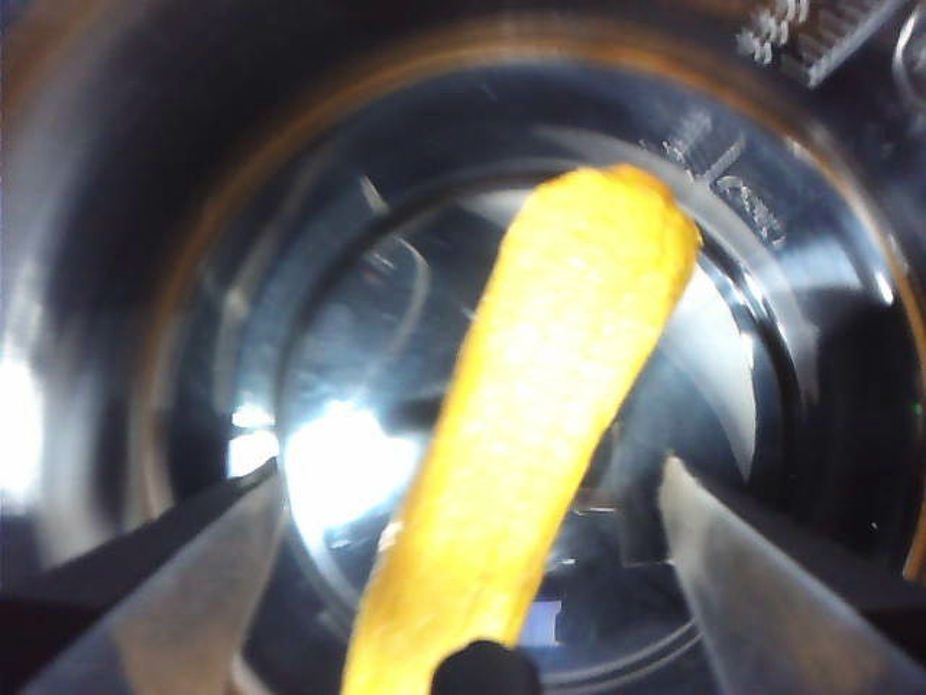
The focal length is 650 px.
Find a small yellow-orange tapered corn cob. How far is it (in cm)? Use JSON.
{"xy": [543, 420], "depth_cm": 12.1}
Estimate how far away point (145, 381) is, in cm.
14.9
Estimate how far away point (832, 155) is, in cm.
13.3
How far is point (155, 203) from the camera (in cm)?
13.3
